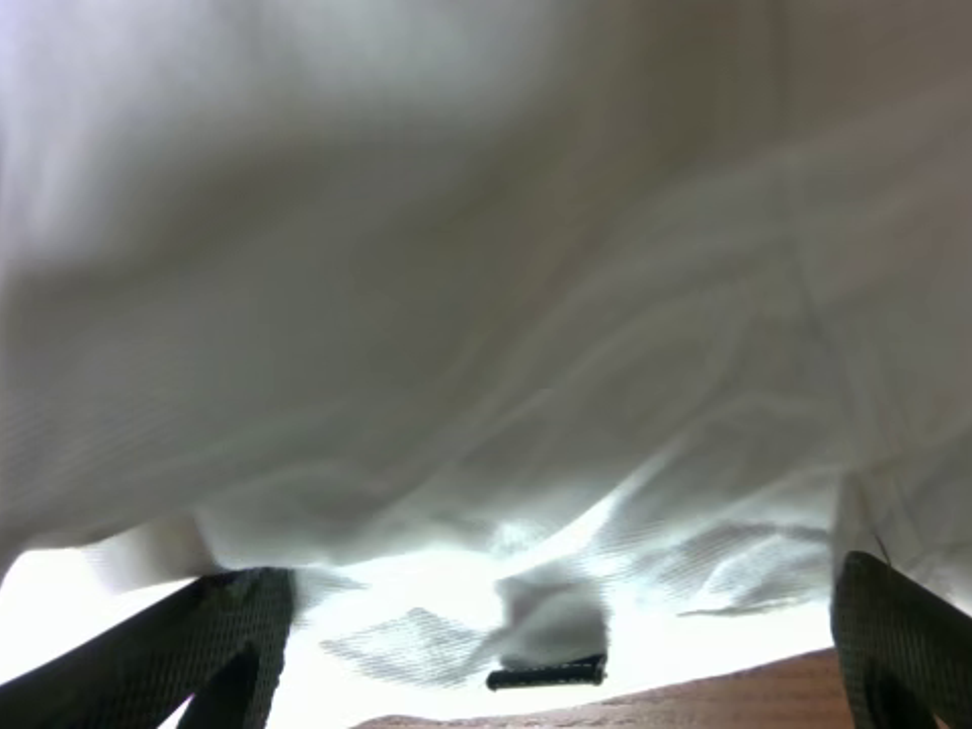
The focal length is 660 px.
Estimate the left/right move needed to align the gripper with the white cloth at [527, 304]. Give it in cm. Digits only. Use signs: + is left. +0.4
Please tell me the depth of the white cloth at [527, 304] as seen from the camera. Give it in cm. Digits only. 8.6
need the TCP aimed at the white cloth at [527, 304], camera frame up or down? up
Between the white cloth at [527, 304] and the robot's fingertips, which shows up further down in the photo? the robot's fingertips
